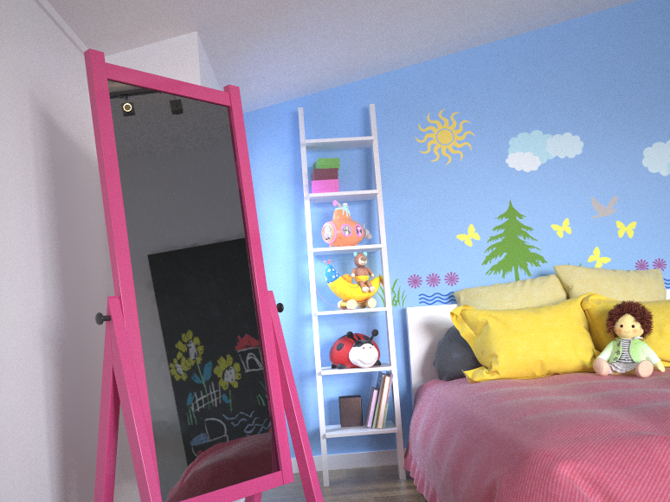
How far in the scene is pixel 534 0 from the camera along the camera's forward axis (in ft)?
11.8

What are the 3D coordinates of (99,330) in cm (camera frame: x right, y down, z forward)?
(-78, 26, 256)

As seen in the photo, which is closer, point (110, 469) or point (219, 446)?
point (110, 469)

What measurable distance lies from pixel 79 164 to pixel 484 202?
2.21m

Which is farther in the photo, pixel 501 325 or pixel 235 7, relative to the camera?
pixel 501 325

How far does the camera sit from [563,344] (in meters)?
3.27

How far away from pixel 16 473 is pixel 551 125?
3197 mm

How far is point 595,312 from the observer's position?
3387mm

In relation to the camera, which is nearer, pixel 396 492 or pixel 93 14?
pixel 93 14

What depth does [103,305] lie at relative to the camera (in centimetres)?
263

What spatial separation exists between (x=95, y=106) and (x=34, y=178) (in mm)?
332

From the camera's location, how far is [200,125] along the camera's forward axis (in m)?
2.13

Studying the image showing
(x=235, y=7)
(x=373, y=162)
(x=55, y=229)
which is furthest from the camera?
(x=373, y=162)

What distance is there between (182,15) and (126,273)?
3.81 feet

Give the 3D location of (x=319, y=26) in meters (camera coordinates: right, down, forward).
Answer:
(-0.06, -0.89, 3.12)

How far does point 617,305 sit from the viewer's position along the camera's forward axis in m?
3.22

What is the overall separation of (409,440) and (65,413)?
6.08 ft

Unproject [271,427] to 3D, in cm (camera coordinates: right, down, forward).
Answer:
(-18, 49, 210)

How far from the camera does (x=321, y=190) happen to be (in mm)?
3769

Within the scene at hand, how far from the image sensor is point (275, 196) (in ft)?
13.1

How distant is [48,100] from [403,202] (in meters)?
2.12

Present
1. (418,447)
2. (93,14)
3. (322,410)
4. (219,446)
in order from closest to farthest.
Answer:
(219,446), (93,14), (418,447), (322,410)

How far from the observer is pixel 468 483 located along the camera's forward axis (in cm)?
221
